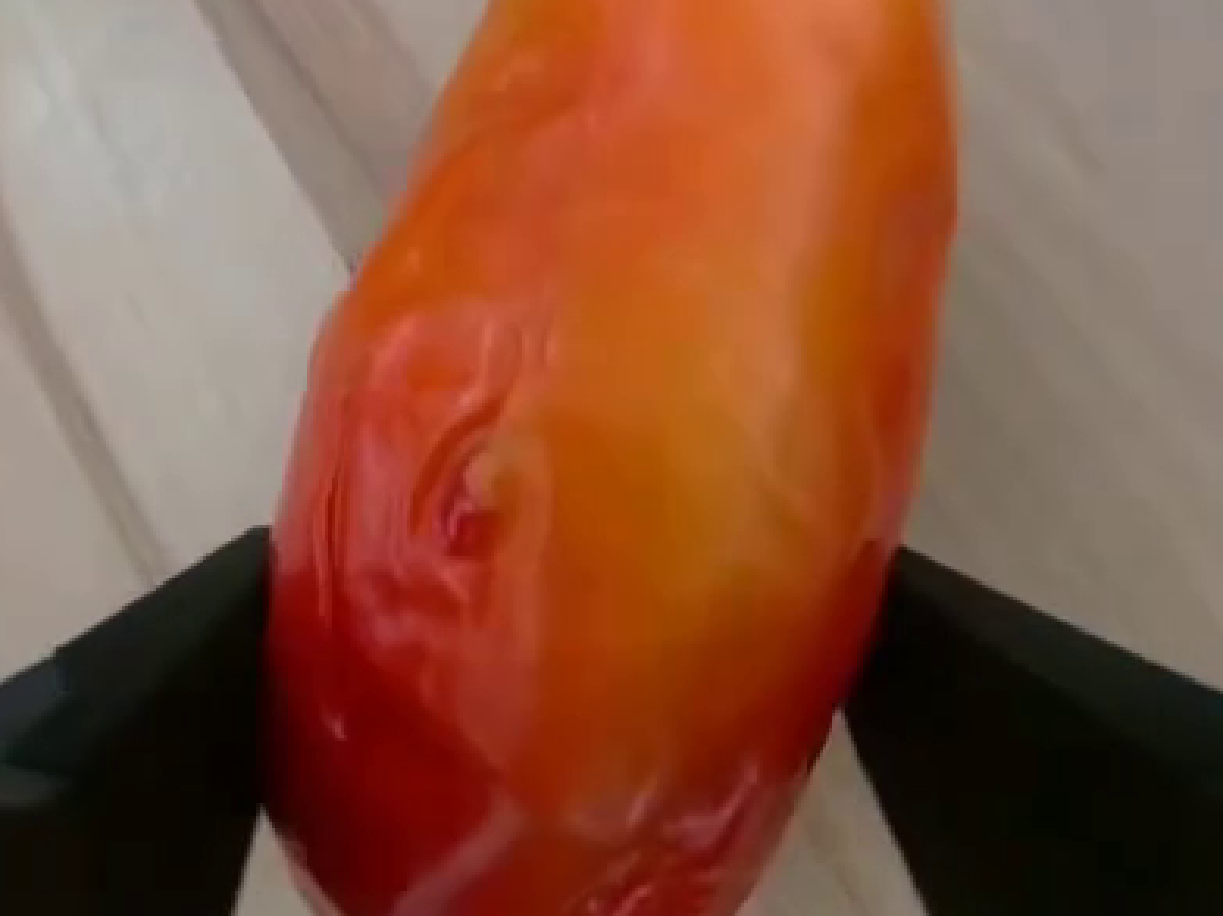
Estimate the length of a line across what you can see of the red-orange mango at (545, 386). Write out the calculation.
Real span ≈ 5.4 cm
Edges: (320, 339), (918, 464)
Span in pixels = √((918 − 320)² + (464 − 339)²) = 611 px
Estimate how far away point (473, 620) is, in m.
0.077
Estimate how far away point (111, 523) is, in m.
0.146
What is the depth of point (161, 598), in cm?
8.8
